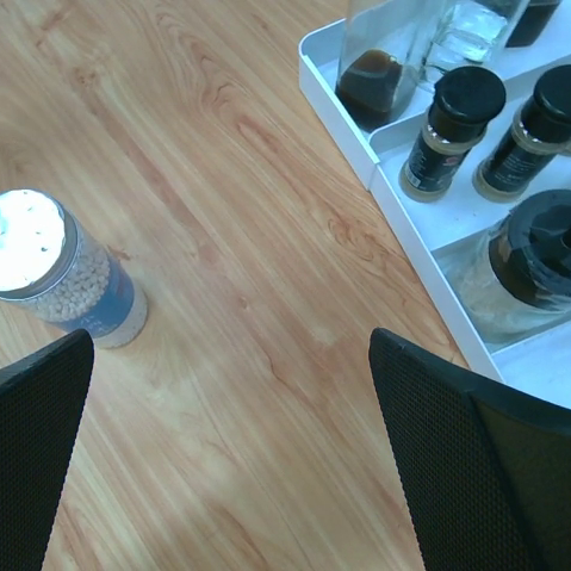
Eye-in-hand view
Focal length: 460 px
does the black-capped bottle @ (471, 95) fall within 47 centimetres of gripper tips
Yep
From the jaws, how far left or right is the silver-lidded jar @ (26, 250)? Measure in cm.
Left 10.1 centimetres
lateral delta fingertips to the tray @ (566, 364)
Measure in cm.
Right 23.3 centimetres
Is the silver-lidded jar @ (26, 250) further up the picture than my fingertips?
Yep
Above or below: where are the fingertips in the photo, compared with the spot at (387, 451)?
Above
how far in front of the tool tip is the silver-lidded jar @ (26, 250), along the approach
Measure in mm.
77 millimetres
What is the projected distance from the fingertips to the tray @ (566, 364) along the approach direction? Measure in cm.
8.3 centimetres
